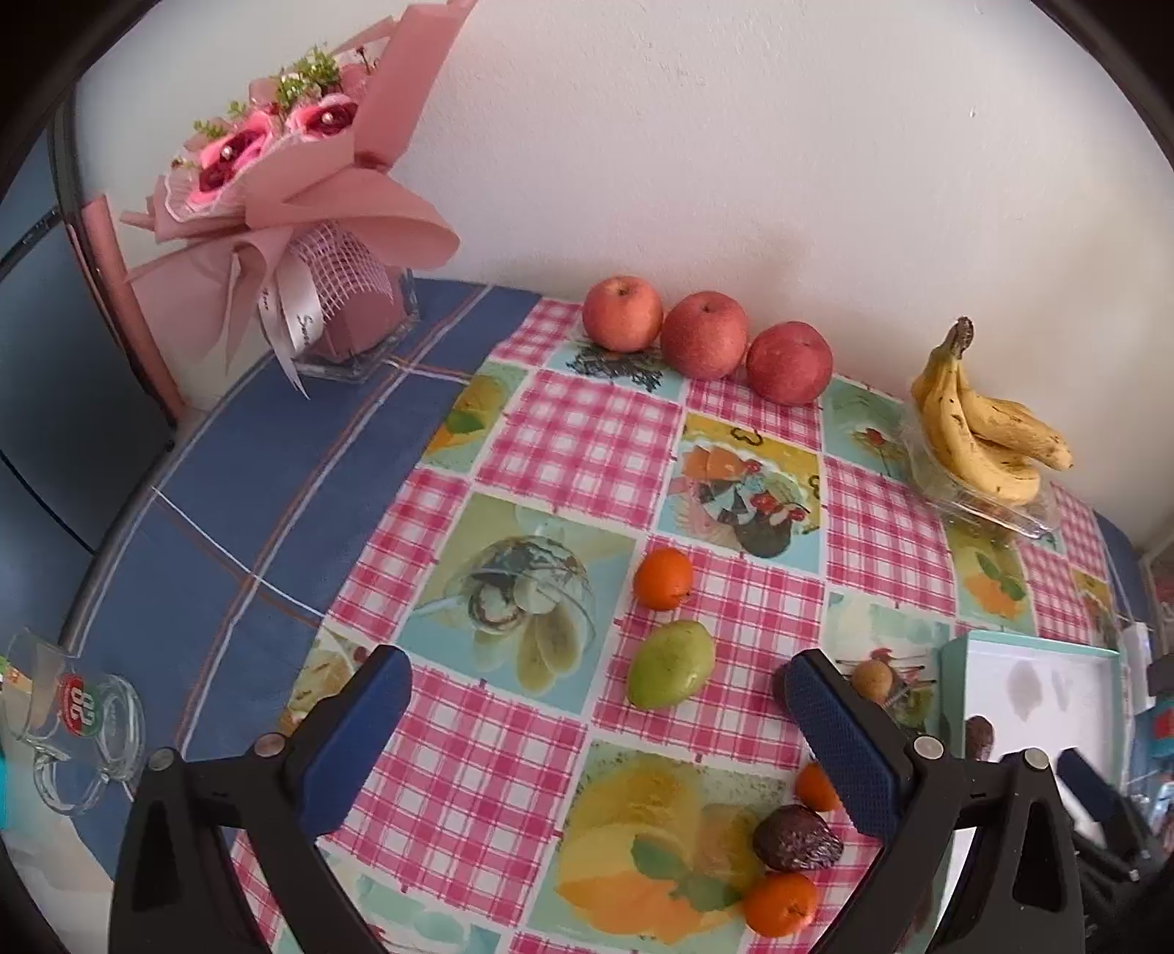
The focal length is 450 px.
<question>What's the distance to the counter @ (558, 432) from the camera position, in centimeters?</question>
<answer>31.9 centimeters</answer>
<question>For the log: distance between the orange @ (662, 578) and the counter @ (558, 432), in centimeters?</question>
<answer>14.0 centimeters</answer>
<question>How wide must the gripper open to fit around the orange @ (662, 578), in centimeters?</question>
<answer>3.2 centimeters</answer>
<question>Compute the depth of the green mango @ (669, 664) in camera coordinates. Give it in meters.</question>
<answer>0.206 meters</answer>
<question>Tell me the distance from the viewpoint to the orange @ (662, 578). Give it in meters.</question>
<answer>0.234 meters</answer>
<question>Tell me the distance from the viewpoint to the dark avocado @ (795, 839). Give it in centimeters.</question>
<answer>15.9 centimeters</answer>
